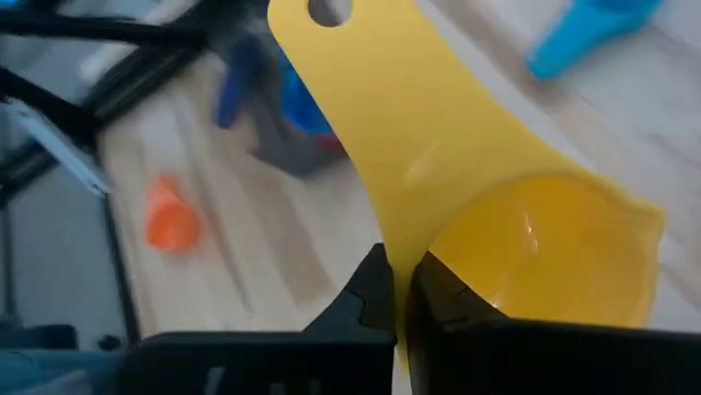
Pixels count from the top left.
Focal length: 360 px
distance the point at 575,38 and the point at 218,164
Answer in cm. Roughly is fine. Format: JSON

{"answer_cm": 41}

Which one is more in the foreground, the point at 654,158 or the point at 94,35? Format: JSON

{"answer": "point at 654,158"}

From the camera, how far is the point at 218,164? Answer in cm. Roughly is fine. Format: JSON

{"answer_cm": 45}

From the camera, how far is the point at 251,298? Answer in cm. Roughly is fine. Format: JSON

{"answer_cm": 38}

